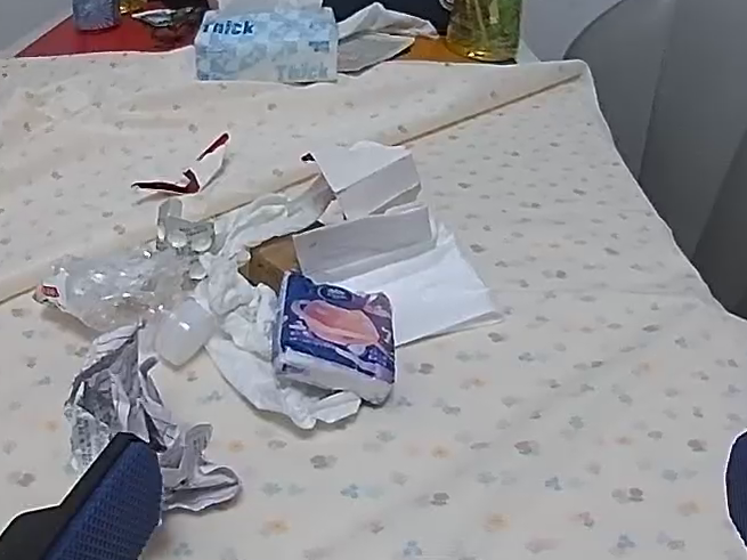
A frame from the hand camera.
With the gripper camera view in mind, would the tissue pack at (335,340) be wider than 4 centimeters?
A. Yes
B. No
A
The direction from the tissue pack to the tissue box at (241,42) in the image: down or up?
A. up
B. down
A
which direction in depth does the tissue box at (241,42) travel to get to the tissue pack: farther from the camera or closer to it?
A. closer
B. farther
A
